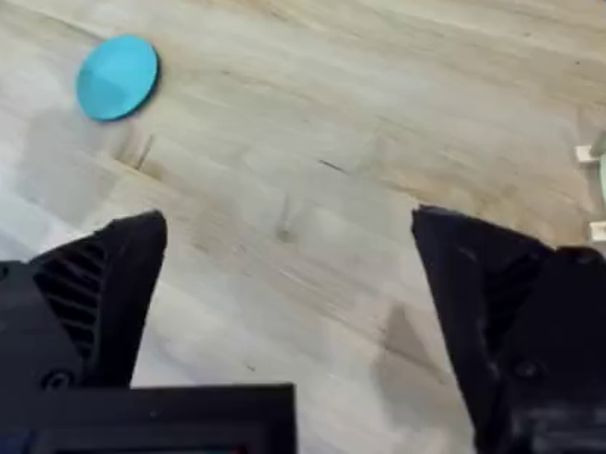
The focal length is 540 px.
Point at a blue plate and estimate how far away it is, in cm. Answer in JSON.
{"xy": [118, 77], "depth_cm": 66.4}
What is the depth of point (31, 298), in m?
0.134
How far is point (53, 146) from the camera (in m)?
0.669
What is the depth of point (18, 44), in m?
0.745
